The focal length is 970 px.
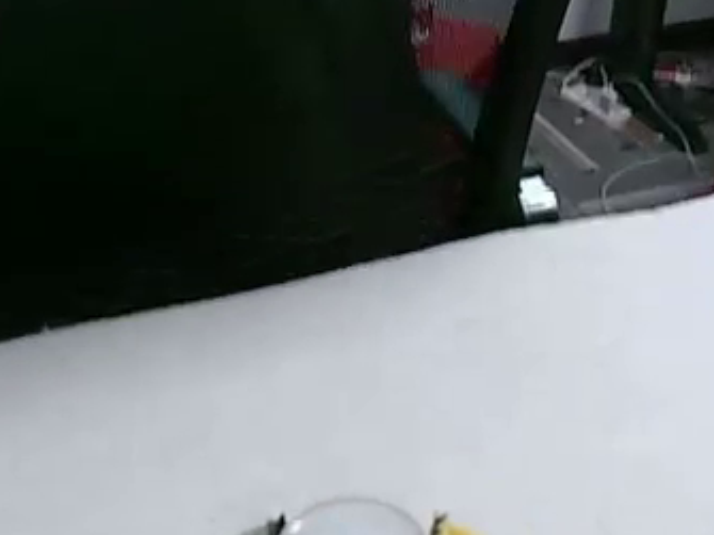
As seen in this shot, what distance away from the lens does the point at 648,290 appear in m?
0.36

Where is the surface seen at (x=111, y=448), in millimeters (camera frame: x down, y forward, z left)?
(56, 296, 75)

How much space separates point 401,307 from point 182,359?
0.08 metres

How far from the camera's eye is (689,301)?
1.175 ft

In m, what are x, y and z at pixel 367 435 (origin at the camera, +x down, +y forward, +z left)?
(0.053, 0.303, -0.003)

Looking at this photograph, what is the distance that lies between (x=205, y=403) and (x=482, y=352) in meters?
0.10

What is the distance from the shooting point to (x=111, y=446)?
0.970 feet

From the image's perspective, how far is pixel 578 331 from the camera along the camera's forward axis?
0.34 metres

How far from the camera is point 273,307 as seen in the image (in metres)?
0.35

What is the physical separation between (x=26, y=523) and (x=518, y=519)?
0.14 meters

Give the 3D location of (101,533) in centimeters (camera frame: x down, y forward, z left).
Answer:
(7.6, 27.2, 7.3)

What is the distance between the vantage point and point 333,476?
0.29m

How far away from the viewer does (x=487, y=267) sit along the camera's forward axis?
0.37 meters

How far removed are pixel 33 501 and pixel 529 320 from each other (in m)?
0.18

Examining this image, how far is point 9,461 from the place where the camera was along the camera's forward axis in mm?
290

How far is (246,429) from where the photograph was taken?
303 millimetres

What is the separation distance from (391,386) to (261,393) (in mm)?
43

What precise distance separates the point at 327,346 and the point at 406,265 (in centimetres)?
5.3
